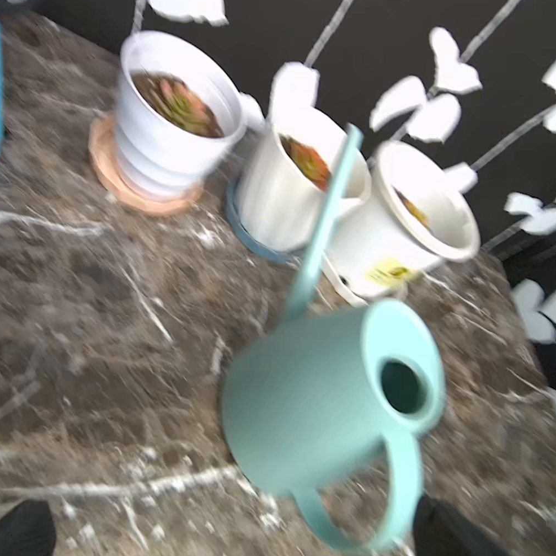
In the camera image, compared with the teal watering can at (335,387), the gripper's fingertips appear lower.
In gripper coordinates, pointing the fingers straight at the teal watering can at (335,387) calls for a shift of 7.0 centimetres right and 7.2 centimetres down.
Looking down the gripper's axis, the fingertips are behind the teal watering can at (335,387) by 13.9 centimetres.
